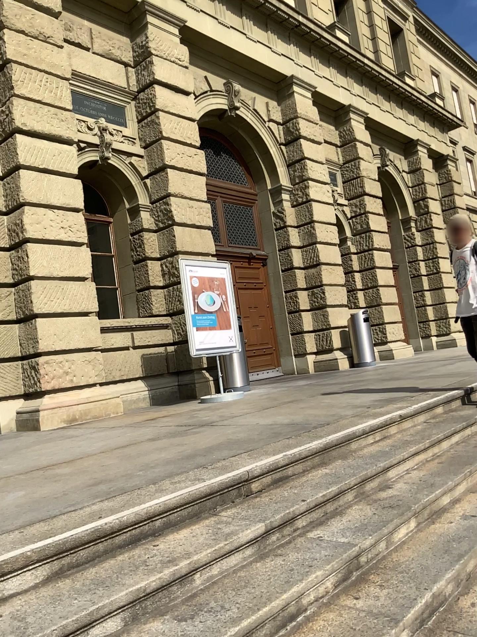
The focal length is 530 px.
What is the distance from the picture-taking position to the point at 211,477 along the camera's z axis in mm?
2713

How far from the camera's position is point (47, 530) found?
6.70 feet

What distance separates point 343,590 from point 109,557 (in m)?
0.95

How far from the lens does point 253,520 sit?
2.43m

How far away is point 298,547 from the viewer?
234 cm

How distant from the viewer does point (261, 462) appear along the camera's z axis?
10.2 feet

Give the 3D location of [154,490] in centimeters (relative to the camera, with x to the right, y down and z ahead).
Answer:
(-39, 84, 250)

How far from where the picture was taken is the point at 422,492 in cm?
294

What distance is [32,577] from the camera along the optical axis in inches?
74.5

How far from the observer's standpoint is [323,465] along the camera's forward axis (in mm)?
3209

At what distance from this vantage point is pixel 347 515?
8.77ft

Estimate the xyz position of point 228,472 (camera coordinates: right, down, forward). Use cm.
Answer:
(-5, 86, 283)

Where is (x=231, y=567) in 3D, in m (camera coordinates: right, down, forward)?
(-0.03, 1.04, 2.16)

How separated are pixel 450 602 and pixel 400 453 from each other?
1377 millimetres
